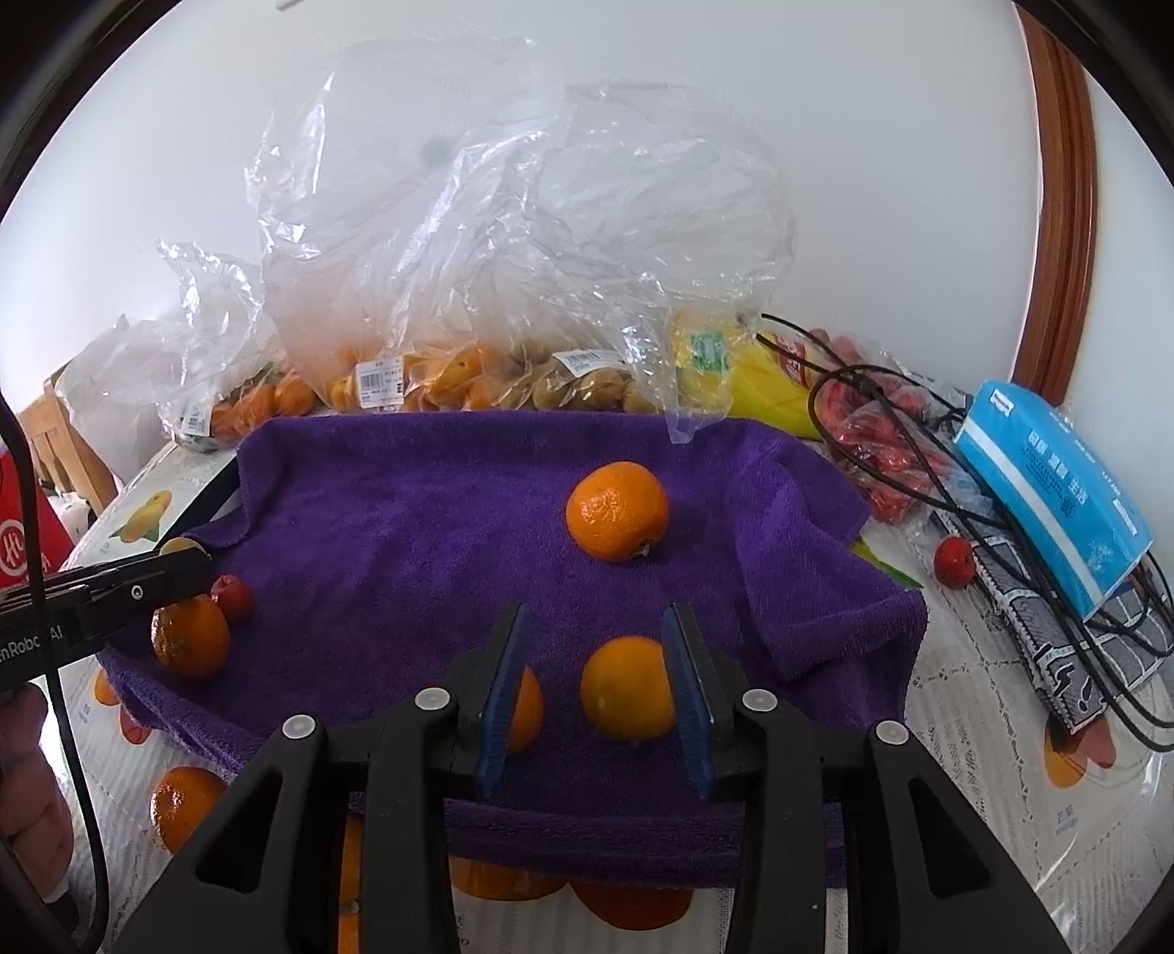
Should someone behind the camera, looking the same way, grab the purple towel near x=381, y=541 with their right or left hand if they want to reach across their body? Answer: right
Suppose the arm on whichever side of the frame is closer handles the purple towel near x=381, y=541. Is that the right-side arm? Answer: no
